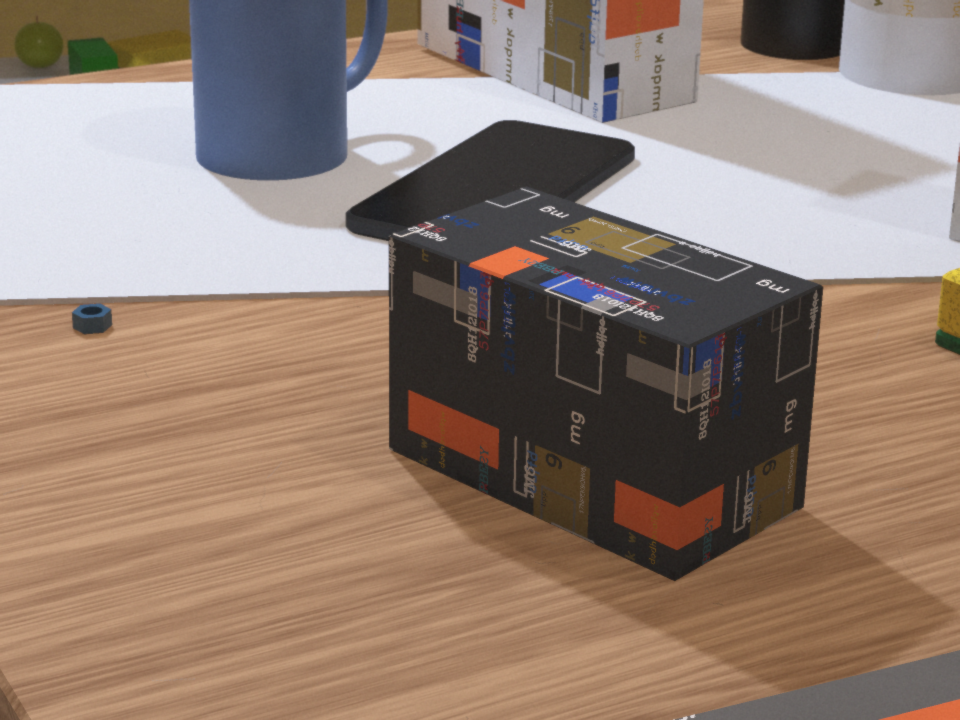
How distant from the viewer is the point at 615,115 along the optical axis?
40.77 inches

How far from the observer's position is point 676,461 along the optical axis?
2.058ft

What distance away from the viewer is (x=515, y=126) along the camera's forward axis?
3.282ft

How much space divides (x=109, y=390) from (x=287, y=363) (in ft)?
0.22

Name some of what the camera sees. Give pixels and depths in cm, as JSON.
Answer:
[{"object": "box", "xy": [603, 375], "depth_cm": 63.8}, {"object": "nut", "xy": [92, 318], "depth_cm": 80.0}]

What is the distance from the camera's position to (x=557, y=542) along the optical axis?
664mm

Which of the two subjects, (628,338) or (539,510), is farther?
(539,510)

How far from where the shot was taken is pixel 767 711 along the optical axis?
1.840 ft

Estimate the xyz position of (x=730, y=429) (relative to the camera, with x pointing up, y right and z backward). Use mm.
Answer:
(-21, 75, -639)

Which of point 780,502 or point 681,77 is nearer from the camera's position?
point 780,502

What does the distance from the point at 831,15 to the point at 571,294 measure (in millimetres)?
544

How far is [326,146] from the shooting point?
959mm

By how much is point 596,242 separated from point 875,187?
30.9 cm

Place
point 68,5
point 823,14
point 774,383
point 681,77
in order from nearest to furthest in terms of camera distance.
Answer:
point 774,383 < point 681,77 < point 823,14 < point 68,5

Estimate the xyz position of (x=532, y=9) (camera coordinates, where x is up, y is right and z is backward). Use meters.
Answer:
(0.173, 0.026, -1.057)

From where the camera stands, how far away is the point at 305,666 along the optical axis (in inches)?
23.55

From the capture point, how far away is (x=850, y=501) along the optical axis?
69.2 centimetres

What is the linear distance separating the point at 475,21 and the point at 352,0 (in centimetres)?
367.1
